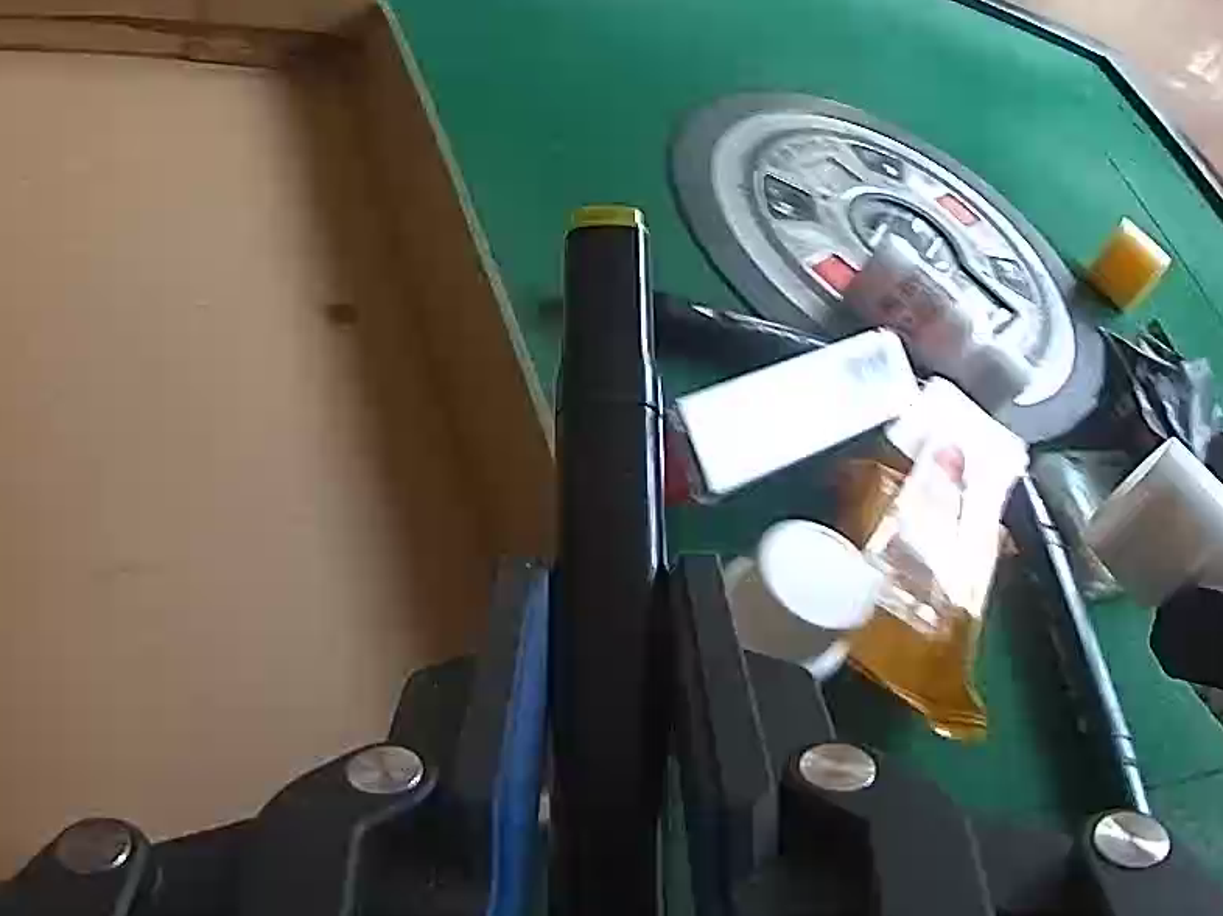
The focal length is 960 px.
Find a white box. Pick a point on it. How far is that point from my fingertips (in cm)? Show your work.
Where the fingertips would meet: at (609, 583), depth ~ 13.1 cm
White box: at (791, 402), depth ~ 27.5 cm
Ahead = object depth - fingertip depth = 27.5 - 13.1 = 14.4 cm
Right of the fingertips ~ 5.2 cm
Down from the fingertips ~ -1.5 cm
Distance = sqrt(ahead**2 + right**2 + down**2) = sqrt(14.4**2 + 5.2**2 + (-1.5)**2) = 15.4 cm
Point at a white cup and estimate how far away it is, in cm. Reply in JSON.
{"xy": [1156, 510], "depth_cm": 16.2}
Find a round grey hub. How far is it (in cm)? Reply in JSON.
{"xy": [861, 207], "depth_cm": 43.4}
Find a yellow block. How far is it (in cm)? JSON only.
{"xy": [1121, 265], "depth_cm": 44.9}
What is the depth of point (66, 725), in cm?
16.4
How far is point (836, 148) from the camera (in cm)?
46.8
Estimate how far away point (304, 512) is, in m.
0.225
